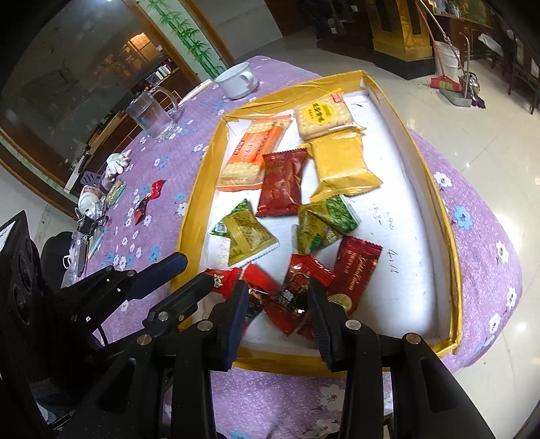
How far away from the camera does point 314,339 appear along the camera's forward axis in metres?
0.141

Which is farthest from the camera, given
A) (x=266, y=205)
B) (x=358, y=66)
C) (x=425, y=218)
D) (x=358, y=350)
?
(x=358, y=66)

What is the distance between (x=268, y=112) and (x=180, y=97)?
1.113m

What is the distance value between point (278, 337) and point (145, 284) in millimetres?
114

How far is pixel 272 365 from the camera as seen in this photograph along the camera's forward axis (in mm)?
118

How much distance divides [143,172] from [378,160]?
0.511 m

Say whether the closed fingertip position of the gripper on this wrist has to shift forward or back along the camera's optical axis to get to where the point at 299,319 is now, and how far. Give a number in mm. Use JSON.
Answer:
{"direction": "forward", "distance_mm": 23}

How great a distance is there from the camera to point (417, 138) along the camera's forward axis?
184 millimetres

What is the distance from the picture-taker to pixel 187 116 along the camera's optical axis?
475 mm

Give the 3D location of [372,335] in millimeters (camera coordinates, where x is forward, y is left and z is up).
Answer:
(70, -39, -41)

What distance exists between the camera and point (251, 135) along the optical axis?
0.860 feet

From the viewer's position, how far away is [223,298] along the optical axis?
19.8 centimetres

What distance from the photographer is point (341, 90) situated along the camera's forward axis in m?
0.227

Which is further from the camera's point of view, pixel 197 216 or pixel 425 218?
pixel 197 216

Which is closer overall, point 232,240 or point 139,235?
point 232,240

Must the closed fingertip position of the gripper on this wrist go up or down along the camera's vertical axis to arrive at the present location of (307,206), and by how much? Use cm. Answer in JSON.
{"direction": "up", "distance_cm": 5.6}

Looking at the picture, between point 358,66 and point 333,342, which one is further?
point 358,66

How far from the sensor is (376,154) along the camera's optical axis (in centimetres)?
18.7

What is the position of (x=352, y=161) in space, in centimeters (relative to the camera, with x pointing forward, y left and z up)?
(16.3, -6.7, 6.1)

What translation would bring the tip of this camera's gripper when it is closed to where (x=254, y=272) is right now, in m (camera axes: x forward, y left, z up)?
(0.052, 0.020, 0.002)

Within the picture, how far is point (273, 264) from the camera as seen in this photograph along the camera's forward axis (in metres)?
0.188

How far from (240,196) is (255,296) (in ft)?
0.422

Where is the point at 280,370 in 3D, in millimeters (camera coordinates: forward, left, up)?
(111, -3, -88)

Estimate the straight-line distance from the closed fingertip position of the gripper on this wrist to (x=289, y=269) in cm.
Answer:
3.2

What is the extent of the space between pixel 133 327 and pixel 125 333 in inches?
1.16

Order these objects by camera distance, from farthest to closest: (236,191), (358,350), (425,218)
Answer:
(236,191) > (425,218) > (358,350)

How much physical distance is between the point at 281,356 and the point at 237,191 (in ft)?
0.635
